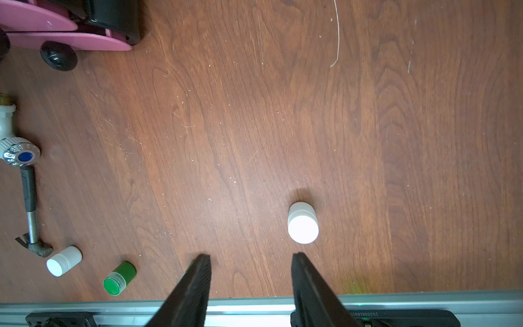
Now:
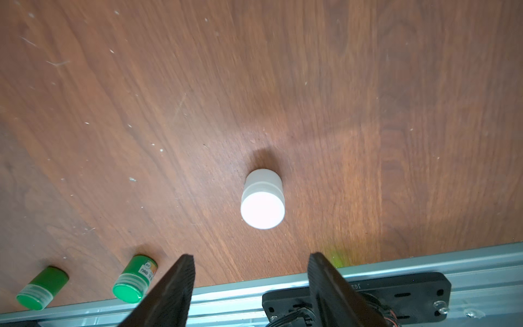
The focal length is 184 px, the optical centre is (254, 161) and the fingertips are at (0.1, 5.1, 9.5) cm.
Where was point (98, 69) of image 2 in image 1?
[209, 131]
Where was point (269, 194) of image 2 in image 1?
[309, 218]
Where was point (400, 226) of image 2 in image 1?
[408, 260]
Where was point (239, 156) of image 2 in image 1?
[286, 191]
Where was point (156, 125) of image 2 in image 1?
[235, 166]
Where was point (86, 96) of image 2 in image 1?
[197, 144]
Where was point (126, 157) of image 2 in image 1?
[210, 184]
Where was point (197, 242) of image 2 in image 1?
[244, 255]
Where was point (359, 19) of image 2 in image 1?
[367, 119]
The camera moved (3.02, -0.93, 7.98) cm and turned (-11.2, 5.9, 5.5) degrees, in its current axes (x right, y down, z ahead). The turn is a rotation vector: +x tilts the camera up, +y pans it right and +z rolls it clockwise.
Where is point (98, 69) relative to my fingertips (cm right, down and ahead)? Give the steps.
In image 1: (209, 131)
Lens distortion: small
Corrected for the turn = (209, 131) rotated by (11.2, -5.9, -5.5) degrees = (181, 97)
Shift in x = 181 − 98 = 83 px
Pixels from centre = 181 − 254 = -73 px
Depth = (focal length × move right − pixels from centre × move ahead) / shift = (184 × 3.02 − (-73) × 7.98) / 83 = (555.68 − (-582.54)) / 83 = 1138.22 / 83 = 13.7 cm
Right of the camera ≈ -11.7 cm
Down from the camera ≈ -6.4 cm
Offset = (right, down, depth) − fingertips = (-11.7, -6.4, 13.7) − (0.1, 5.1, 9.5) = (-11.8, -11.5, 4.2) cm
If I closed now, would that point be between the fingertips? no
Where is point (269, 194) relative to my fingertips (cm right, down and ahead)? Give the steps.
In image 1: (309, 218)
Lens distortion: small
Corrected for the turn = (309, 218) rotated by (11.2, -5.9, -5.5) degrees = (290, 175)
Shift in x = 290 − 269 = 21 px
Pixels from centre = 290 − 254 = 36 px
Depth = (focal length × move right − pixels from centre × move ahead) / shift = (184 × 3.02 − 36 × 7.98) / 21 = (555.68 − 287.28) / 21 = 268.4 / 21 = 12.8 cm
Right of the camera = (x − centre x) × depth / focal length = (269 − 254) × 12.8 / 184 = 1.0 cm
Down from the camera = (y − centre y) × depth / focal length = (194 − 161) × 12.8 / 184 = 2.3 cm
Offset = (right, down, depth) − fingertips = (1.0, 2.3, 12.8) − (0.1, 5.1, 9.5) = (0.9, -2.8, 3.3) cm
If I closed now, would that point be between the fingertips? no
